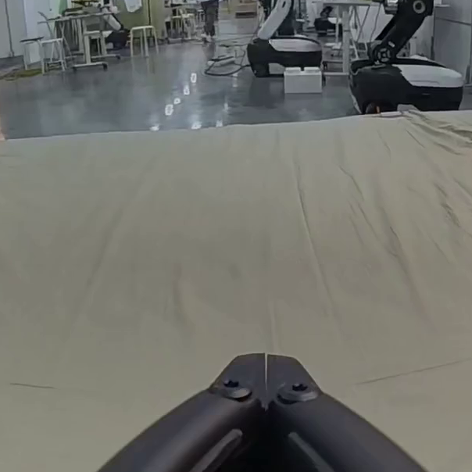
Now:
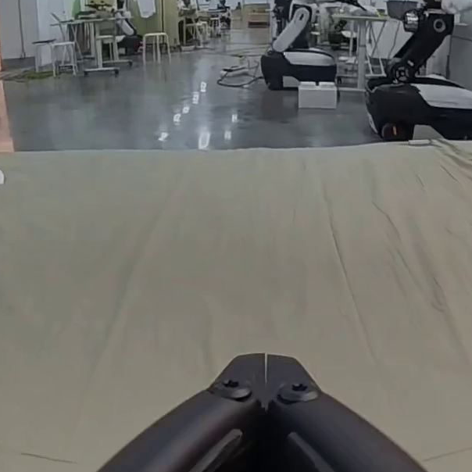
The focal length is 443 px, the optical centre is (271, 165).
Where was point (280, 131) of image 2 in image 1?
[266, 116]
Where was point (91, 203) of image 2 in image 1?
[77, 179]
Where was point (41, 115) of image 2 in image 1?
[32, 112]
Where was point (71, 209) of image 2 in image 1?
[59, 185]
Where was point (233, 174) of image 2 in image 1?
[210, 149]
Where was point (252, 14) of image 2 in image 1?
[240, 4]
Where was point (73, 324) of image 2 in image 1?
[58, 278]
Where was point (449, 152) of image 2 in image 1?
[418, 121]
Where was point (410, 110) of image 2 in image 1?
[393, 90]
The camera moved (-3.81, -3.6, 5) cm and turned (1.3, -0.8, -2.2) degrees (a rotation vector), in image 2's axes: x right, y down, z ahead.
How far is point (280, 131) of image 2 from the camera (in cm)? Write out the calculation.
Match in image 1: (266, 116)
Lens distortion: small
Without the rotation = (266, 116) rotated by (-1.3, 0.8, 2.2) degrees = (274, 126)
Shift in x = 274 − 280 = -6 px, too small to triangulate
Depth ≈ 295.4 cm
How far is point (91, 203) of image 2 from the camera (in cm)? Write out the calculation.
Match in image 1: (77, 179)
Lens distortion: too large to triangulate
Depth ≈ 72.6 cm
